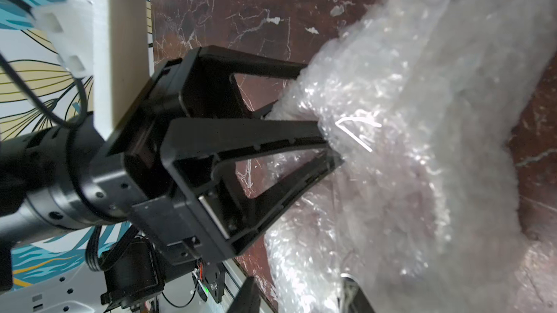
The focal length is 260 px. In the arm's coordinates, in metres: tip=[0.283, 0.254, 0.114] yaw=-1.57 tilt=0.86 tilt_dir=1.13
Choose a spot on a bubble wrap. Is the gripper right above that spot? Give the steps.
Bubble wrap: pixel (415, 91)
Spot straight below the gripper: (325, 273)
Error right in the image: about 0.029 m
Error up in the image: about 0.067 m
Image right, in the arm's axes = (cos(yaw), sin(yaw)) = (cos(-1.57), sin(-1.57)) = (0.001, -1.000)
Image up, in the arm's axes = (-sin(yaw), cos(yaw)) = (1.000, 0.001)
Move = error right * image right + error up * image up = 0.029 * (0.001, -1.000) + 0.067 * (1.000, 0.001) = (0.067, -0.029) m
Goal = tip + move = (0.283, 0.254) + (0.067, -0.029) = (0.350, 0.225) m
Distance to move = sqrt(0.067^2 + (-0.029)^2) = 0.073 m
Lined up (within 0.02 m)? 0.073 >= 0.02, so no
